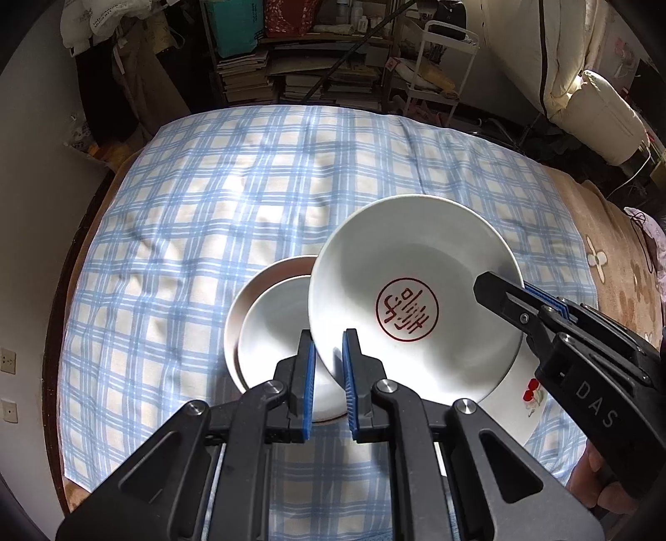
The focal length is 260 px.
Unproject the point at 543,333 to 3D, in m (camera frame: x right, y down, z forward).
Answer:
(0.085, 0.025, 0.073)

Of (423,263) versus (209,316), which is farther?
(209,316)

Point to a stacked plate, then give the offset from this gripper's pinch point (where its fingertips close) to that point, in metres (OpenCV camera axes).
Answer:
(267, 316), offset (-0.051, 0.002, 0.072)

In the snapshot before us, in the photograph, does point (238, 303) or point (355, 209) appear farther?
point (355, 209)

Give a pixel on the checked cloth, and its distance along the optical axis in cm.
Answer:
[208,207], 29.1 cm

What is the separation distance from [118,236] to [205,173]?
0.559 feet

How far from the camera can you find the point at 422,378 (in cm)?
13.7

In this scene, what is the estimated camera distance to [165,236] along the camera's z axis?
27.9 centimetres

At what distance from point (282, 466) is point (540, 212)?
51.2 centimetres

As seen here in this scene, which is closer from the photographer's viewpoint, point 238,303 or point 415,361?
point 415,361

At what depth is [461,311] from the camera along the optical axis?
0.468 ft

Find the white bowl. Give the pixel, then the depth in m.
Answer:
(412,299), 0.155 m

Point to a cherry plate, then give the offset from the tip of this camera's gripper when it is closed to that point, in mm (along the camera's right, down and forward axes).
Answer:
(525, 400), offset (223, 112, 71)

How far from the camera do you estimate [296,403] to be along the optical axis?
7.3 cm

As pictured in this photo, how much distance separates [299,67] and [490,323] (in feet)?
3.41

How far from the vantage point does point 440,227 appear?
0.453 ft

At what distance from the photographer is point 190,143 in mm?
353

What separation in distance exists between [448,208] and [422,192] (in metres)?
0.22

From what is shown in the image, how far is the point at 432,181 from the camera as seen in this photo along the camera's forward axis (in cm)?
33.4

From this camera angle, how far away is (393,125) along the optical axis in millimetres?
387

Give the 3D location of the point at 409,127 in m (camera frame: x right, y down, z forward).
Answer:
(0.140, -0.251, 0.384)
